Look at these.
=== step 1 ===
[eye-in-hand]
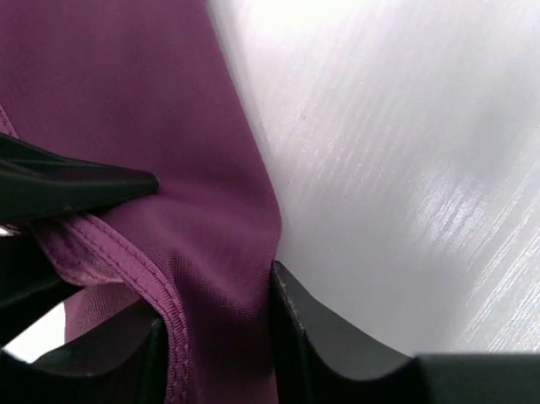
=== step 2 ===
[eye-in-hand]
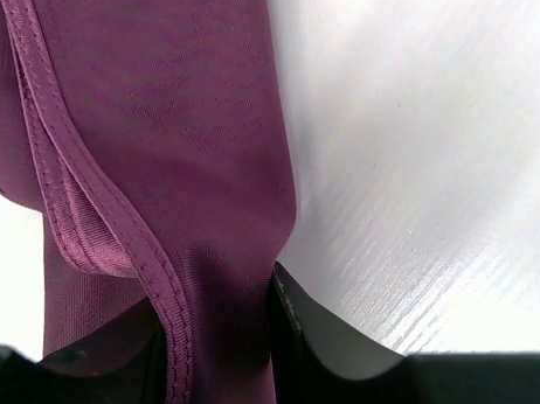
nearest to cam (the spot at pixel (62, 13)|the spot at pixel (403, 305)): the spot at pixel (62, 13)
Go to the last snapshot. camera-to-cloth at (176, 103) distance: 14 cm
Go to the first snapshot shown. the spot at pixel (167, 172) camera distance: 14 cm
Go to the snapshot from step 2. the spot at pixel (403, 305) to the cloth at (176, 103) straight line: 10 cm
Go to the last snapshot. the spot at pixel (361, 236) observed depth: 15 cm
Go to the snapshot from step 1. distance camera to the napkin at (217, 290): 12 cm
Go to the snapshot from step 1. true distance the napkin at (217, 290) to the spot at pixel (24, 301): 5 cm
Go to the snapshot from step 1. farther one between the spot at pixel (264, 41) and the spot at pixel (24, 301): the spot at pixel (264, 41)
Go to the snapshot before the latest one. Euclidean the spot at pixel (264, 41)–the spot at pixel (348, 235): 7 cm
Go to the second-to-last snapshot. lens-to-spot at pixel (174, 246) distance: 12 cm
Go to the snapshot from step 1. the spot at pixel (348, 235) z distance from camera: 14 cm
